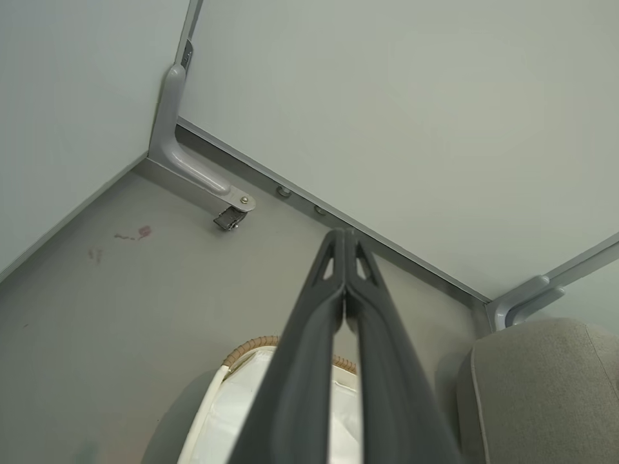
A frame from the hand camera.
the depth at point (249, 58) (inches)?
21.7 in

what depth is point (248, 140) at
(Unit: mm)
663 mm

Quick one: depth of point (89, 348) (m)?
0.436 m

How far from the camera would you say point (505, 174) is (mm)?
595 mm

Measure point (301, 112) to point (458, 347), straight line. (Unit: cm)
69.4 cm

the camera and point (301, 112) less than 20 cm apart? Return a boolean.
false

